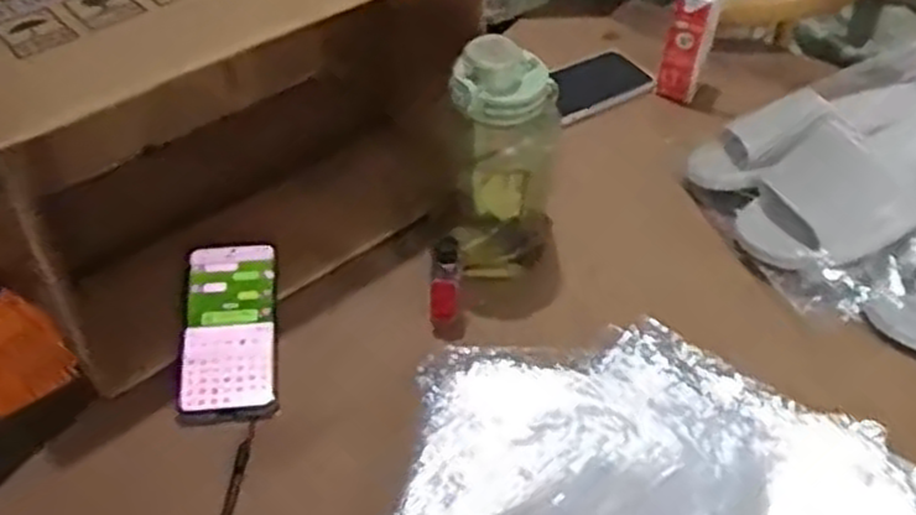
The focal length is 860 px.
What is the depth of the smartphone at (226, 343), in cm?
70.9
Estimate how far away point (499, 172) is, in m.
0.690
